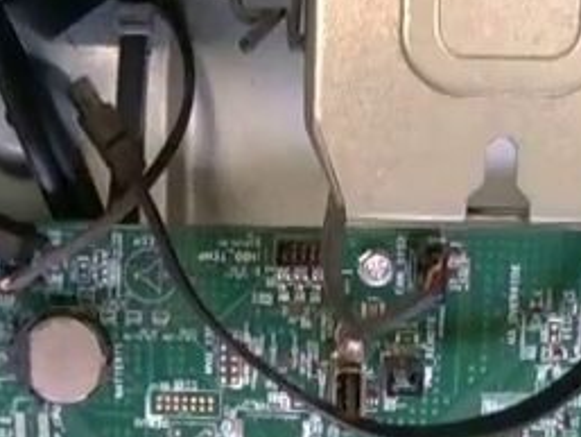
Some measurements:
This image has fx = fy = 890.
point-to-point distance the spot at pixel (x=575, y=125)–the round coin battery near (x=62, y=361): 126 mm
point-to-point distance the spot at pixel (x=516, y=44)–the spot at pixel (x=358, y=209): 28 mm
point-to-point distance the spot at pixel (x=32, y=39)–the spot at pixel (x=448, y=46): 130 mm
